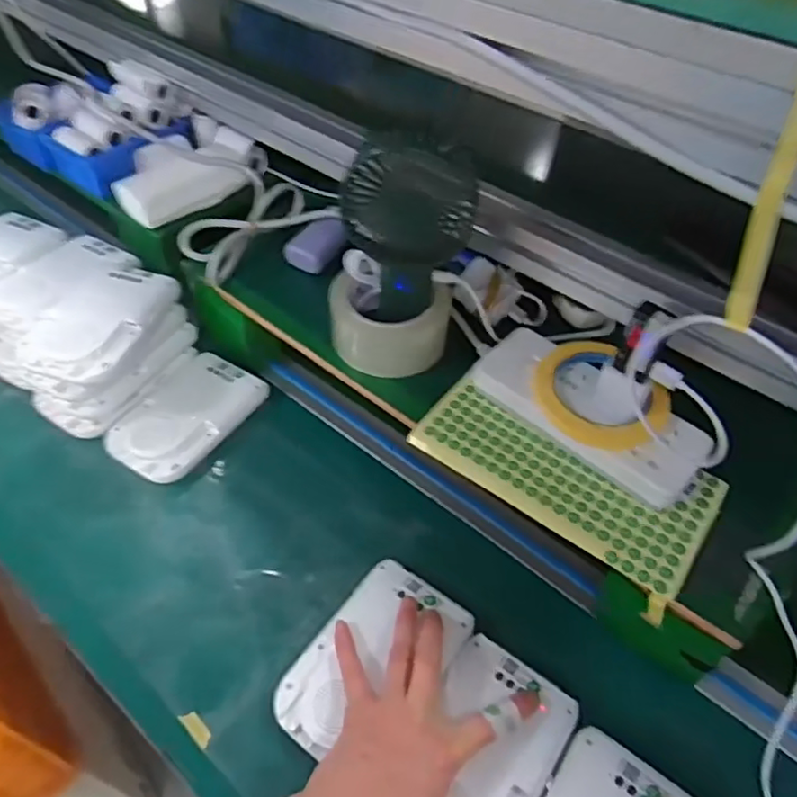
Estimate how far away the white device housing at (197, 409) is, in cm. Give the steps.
Edges: (128, 469), (240, 369)
Real size ~ 15.6 cm
Size in the image = sqrt((240 - 128)**2 + (469 - 369)**2) = 150 px
Focal length ~ 620 px
Distance = focal length * real size / size in the image = 620 * 15.6 / 150 = 64.5 cm
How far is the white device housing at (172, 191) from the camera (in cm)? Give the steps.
Edges: (117, 204), (240, 156)
Real size ~ 15.3 cm
Size in the image = sqrt((240 - 117)**2 + (204 - 156)**2) = 132 px
Distance = focal length * real size / size in the image = 620 * 15.3 / 132 = 71.9 cm
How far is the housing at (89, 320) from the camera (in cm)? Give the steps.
Edges: (150, 272), (54, 377)
Real size ~ 14.0 cm
Size in the image = sqrt((150 - 54)**2 + (377 - 272)**2) = 142 px
Distance = focal length * real size / size in the image = 620 * 14.0 / 142 = 61.1 cm
